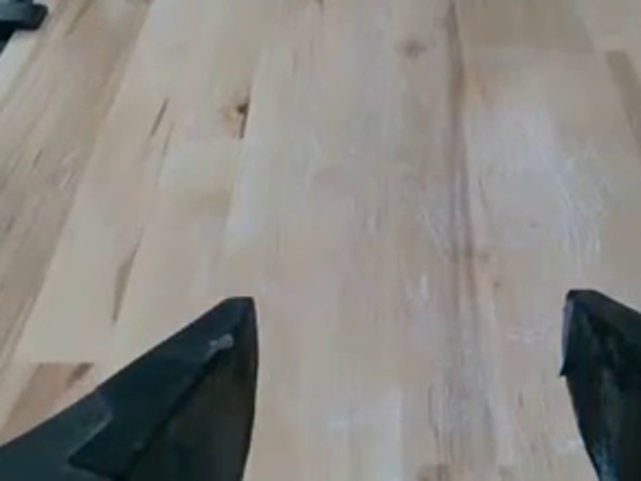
Between the surface at (49, 29) and the surface at (95, 242), the nearer to the camera turns out to be the surface at (95, 242).
From the lens, the surface at (5, 141) is about 433 millimeters away.
The surface at (222, 207) sits 379 millimeters from the camera.
The range offset of the surface at (319, 25) beyond the surface at (108, 367) is 161 millimeters.
The distance separating the surface at (95, 242) and the surface at (319, 25) is roughly 218 millimeters.
The scene depth at the surface at (617, 139) is 383 millimeters.
